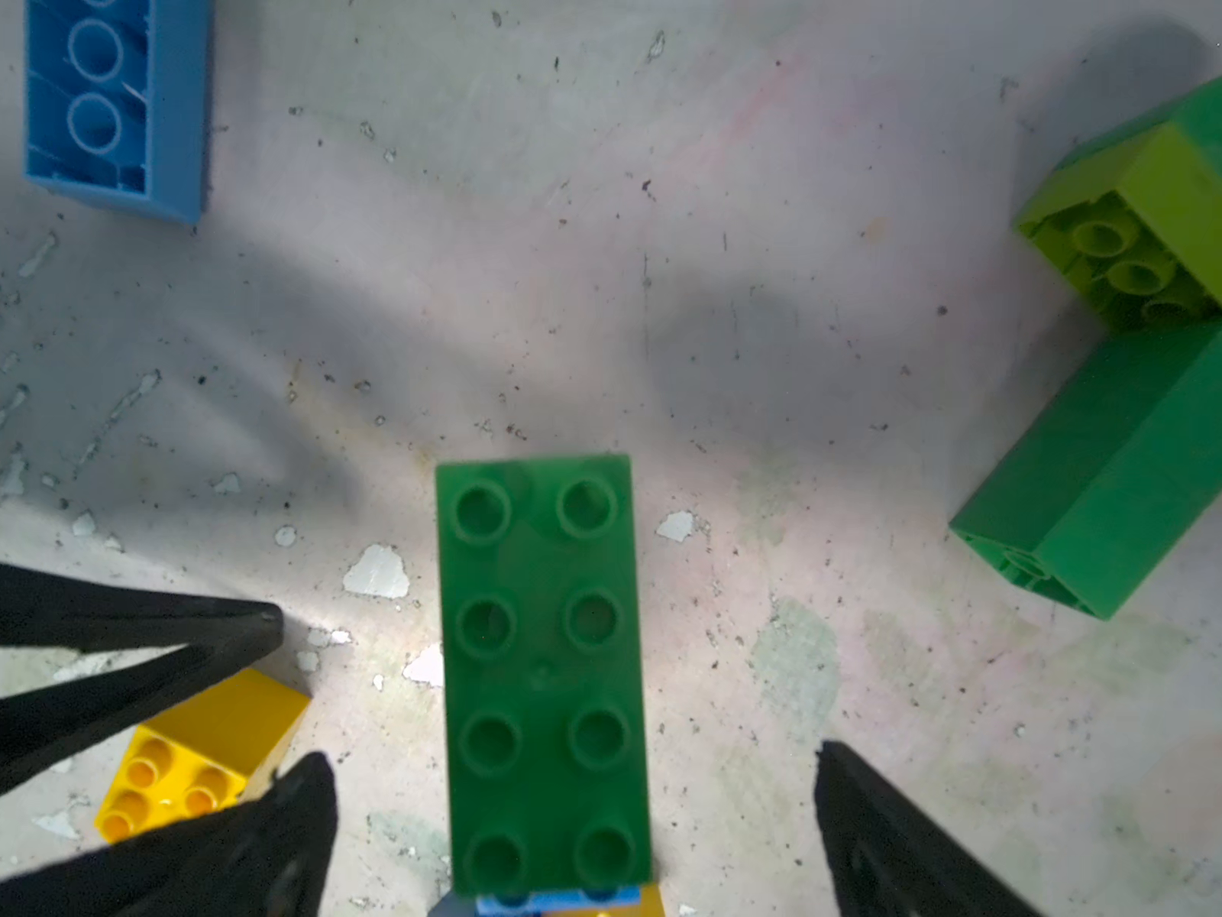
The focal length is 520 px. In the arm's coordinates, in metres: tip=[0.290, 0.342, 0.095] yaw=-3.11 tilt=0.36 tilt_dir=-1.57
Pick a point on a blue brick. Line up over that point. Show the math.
Blue brick: at (113, 55)
Where the gripper would land: (562, 606)
Error right in the picture ≈ -0.121 m
Error up in the picture ≈ 0.149 m
Picture right, in the arm's axes = (cos(yaw), sin(yaw)) = (cos(-3.11), sin(-3.11)) = (-1.000, -0.032)
Picture up, in the arm's axes = (-sin(yaw), cos(yaw)) = (0.032, -1.000)
Move = error right × picture right + error up × picture up = -0.121 × (-1.000, -0.032) + 0.149 × (0.032, -1.000) = (0.126, -0.145) m
Goal = tip + move = (0.290, 0.342) + (0.126, -0.145) = (0.416, 0.197) m
Length of the move = √(0.126² + (-0.145)²) = 0.192 m
Lined up to begin with (within 0.02 m)? 0.192 ≥ 0.02, so no
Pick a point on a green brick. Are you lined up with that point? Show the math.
Green brick: at (1142, 441)
Where the gripper would land: (562, 606)
Error right in the picture ≈ 0.160 m
Error up in the picture ≈ 0.055 m
Picture right, in the arm's axes = (cos(yaw), sin(yaw)) = (cos(-3.11), sin(-3.11)) = (-1.000, -0.032)
Picture up, in the arm's axes = (-sin(yaw), cos(yaw)) = (0.032, -1.000)
Move = error right × picture right + error up × picture up = 0.160 × (-1.000, -0.032) + 0.055 × (0.032, -1.000) = (-0.158, -0.060) m
Goal = tip + move = (0.290, 0.342) + (-0.158, -0.060) = (0.132, 0.282) m
Length of the move = √((-0.158)² + (-0.060)²) = 0.169 m
Lined up (within 0.02 m)? 0.169 ≥ 0.02, so no
